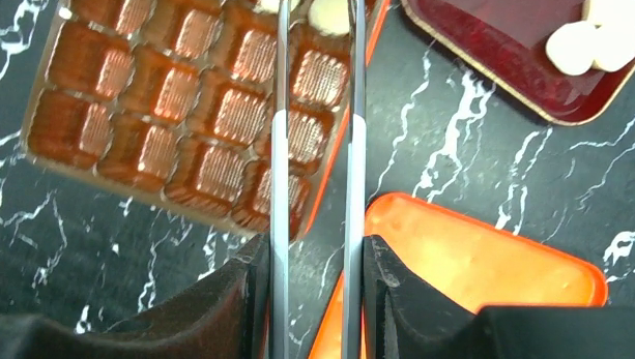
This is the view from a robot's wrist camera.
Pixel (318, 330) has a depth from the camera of 33.7 centimeters.
